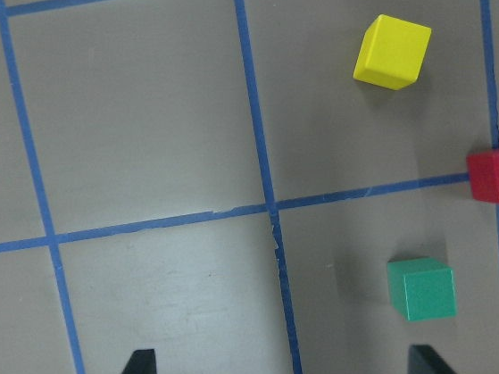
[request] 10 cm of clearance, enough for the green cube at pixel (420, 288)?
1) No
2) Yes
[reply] 2)
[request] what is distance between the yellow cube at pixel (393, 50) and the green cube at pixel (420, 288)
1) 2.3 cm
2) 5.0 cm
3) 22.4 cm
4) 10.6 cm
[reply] 3)
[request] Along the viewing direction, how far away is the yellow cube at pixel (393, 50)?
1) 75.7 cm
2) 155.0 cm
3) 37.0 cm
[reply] 3)
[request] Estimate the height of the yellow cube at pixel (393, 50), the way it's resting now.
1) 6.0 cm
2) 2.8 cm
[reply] 1)
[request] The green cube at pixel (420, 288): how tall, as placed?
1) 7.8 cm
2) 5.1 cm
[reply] 2)
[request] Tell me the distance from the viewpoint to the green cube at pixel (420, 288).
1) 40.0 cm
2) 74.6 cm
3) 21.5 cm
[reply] 1)
